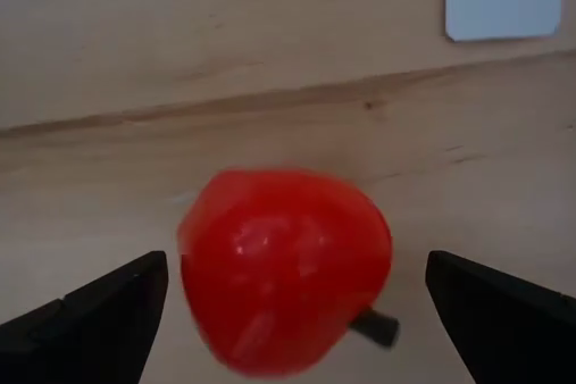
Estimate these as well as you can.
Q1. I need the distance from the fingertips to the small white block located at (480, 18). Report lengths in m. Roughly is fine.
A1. 0.10 m.

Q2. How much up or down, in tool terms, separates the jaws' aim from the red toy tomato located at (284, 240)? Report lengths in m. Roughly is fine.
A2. 0.02 m up.

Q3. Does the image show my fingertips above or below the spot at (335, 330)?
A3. Above.

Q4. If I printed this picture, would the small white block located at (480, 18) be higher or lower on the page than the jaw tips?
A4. Higher.

